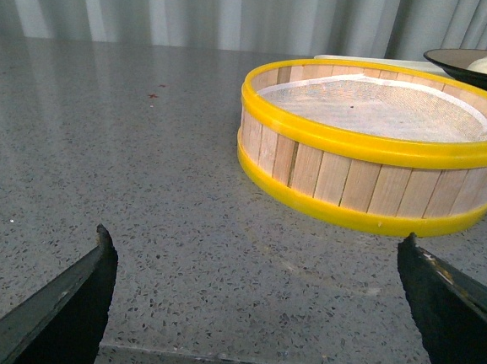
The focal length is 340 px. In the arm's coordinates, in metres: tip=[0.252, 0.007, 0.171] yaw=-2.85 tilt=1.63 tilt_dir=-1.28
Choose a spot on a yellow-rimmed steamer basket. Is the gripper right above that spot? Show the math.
Yellow-rimmed steamer basket: pixel (354, 180)
Going straight down, the gripper lands: below the picture
Offset right in the picture ≈ 0.075 m
Offset up in the picture ≈ 0.109 m
Picture right, in the arm's axes = (cos(yaw), sin(yaw)) = (cos(-2.85), sin(-2.85)) = (-0.958, -0.287)
Picture up, in the arm's axes = (-sin(yaw), cos(yaw)) = (0.287, -0.958)
Move = offset right × picture right + offset up × picture up = 0.075 × (-0.958, -0.287) + 0.109 × (0.287, -0.958) = (-0.041, -0.126) m
New position = tip + move = (0.252, 0.007) + (-0.041, -0.126) = (0.211, -0.119) m
Length of the move = √((-0.041)² + (-0.126)²) = 0.133 m
Lined up (within 0.02 m)? 0.133 ≥ 0.02, so no
